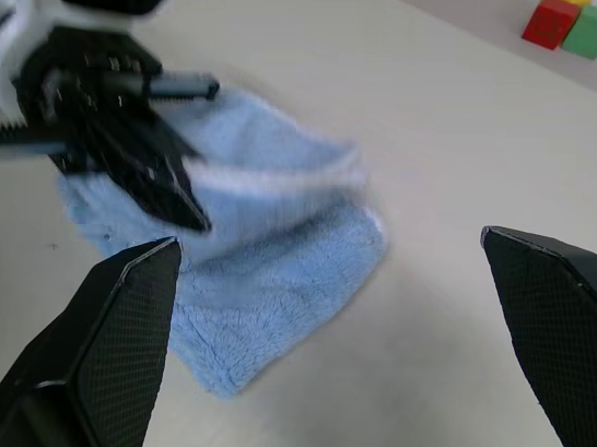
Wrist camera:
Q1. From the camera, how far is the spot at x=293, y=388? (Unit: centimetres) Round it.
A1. 19 centimetres

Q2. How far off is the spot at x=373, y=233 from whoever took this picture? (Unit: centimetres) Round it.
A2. 25 centimetres

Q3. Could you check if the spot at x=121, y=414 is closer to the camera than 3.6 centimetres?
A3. no

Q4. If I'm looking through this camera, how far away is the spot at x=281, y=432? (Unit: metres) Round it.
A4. 0.18 metres

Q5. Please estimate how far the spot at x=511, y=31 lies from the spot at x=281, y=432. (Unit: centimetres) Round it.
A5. 52 centimetres

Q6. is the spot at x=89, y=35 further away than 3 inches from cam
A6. yes

